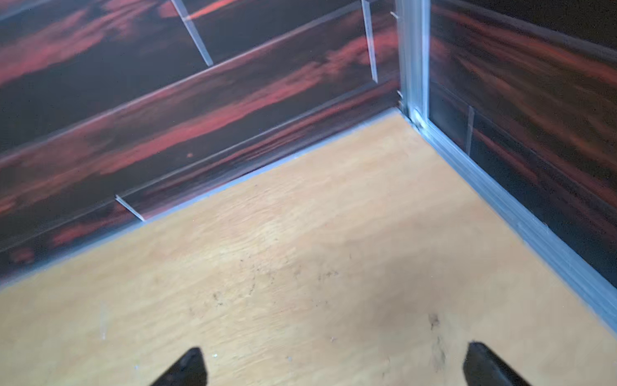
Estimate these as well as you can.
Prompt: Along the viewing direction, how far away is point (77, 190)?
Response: 0.439 m

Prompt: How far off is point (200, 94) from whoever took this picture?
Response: 0.399 m

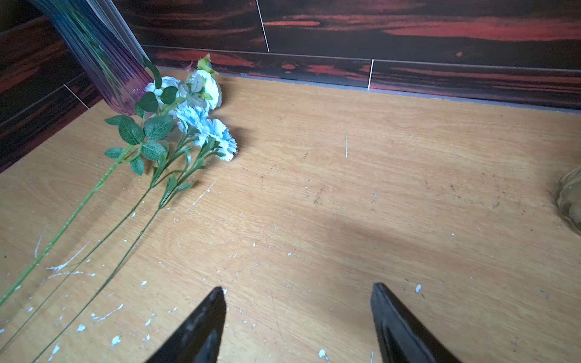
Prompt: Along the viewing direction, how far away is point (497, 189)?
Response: 0.255 m

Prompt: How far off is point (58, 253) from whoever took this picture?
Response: 0.283 m

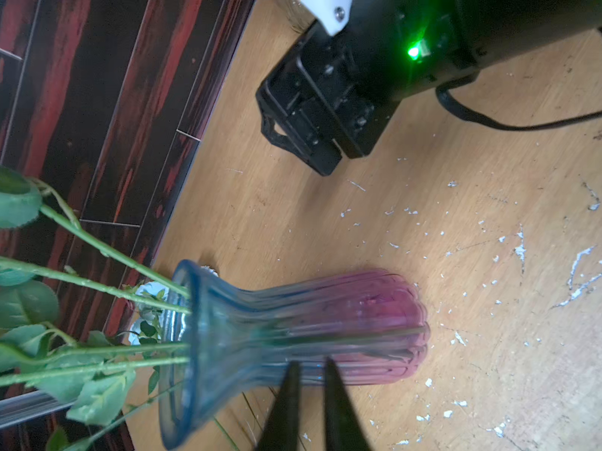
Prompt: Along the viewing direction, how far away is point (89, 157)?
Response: 0.467 m

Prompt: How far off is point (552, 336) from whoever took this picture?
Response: 0.210 m

